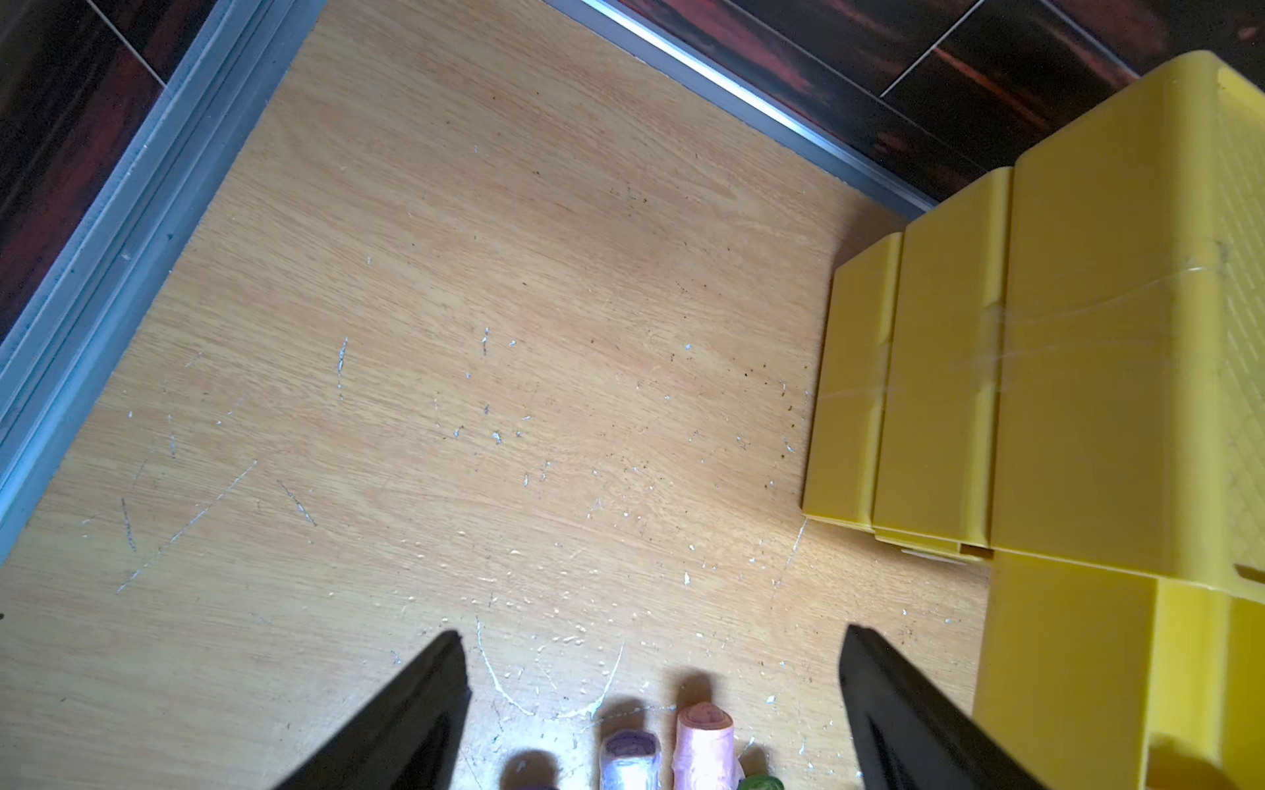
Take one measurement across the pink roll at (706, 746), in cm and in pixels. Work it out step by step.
Real size ≈ 3.7 cm
Endpoints: (676, 746), (734, 746)
Size in pixels = 734 − 676 = 58 px
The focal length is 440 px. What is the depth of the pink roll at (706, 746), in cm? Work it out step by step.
Depth = focal length × real size / size in pixels = 440 × 3.7 / 58 = 28.1 cm
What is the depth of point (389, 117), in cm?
30.7
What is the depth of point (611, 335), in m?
0.332
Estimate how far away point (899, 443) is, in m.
0.275
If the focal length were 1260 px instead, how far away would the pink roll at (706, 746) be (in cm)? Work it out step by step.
Depth = focal length × real size / size in pixels = 1260 × 3.7 / 58 = 80.4 cm
